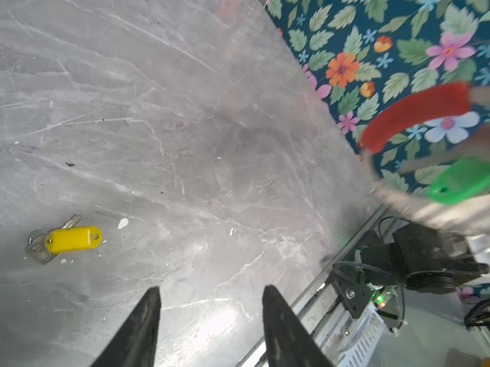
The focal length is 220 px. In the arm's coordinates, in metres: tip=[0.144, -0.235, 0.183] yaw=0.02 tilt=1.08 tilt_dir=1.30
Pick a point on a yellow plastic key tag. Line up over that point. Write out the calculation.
Yellow plastic key tag: at (73, 240)
Spot straight below the gripper: (130, 311)
Error right in the image ≈ -0.066 m
Error up in the image ≈ 0.056 m
Image right, in the arm's axes = (cos(yaw), sin(yaw)) = (cos(0.02), sin(0.02)) = (1.000, 0.020)
Image up, in the arm's axes = (-sin(yaw), cos(yaw)) = (-0.020, 1.000)
Move = error right × image right + error up × image up = -0.066 × (1.000, 0.020) + 0.056 × (-0.020, 1.000) = (-0.067, 0.055) m
Target = tip + move = (0.144, -0.235) + (-0.067, 0.055) = (0.077, -0.180) m
Distance to move = √((-0.067)² + 0.055²) = 0.087 m
Lined up before the move (within 0.02 m)? 0.087 ≥ 0.02, so no
